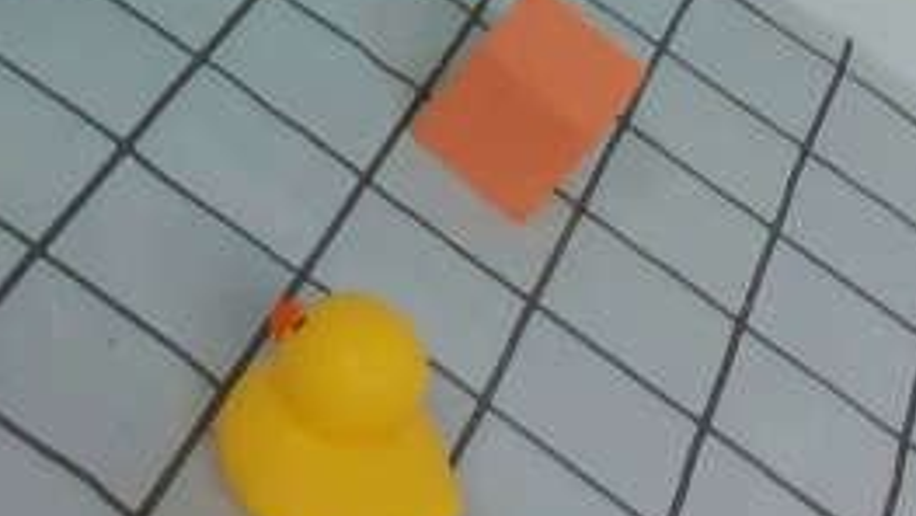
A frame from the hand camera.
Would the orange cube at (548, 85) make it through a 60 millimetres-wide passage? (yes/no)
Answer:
Yes.
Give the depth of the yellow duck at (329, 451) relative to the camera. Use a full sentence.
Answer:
Along the camera's viewing axis, the yellow duck at (329, 451) is 39.7 centimetres out.
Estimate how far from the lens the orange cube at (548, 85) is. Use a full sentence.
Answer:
In camera coordinates, the orange cube at (548, 85) has a depth of 48.4 centimetres.
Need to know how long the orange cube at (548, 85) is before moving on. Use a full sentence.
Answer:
Physically, the orange cube at (548, 85) is about 4.7 centimetres in length.
